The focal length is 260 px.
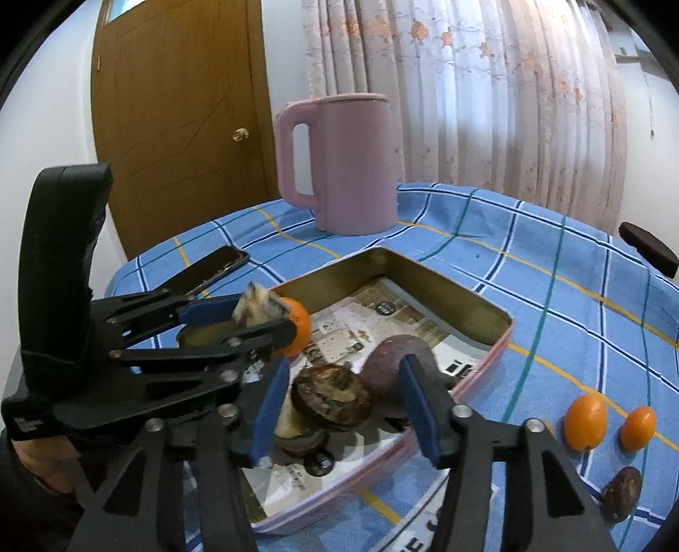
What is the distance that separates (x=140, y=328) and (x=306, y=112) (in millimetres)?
325

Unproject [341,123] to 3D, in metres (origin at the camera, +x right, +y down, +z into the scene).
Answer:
(0.000, -0.228, 0.299)

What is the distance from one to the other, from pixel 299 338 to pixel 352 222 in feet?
0.80

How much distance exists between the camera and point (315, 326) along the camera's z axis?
227 mm

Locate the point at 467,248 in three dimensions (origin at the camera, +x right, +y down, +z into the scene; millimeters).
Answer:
(169, -60, 322)

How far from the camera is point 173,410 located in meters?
0.07

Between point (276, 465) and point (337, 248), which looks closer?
point (276, 465)

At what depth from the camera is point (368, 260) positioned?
248 mm

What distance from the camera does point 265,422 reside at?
0.253 ft

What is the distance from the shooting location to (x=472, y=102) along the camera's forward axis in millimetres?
812

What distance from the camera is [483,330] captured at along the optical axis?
0.576ft

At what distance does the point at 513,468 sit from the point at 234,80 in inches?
46.31

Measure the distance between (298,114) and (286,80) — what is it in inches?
27.93

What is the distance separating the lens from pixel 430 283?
0.690ft

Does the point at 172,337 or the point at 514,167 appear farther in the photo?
the point at 514,167

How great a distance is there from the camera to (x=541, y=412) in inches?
5.03

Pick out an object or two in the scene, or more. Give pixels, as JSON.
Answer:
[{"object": "glossy orange kumquats", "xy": [585, 420]}]
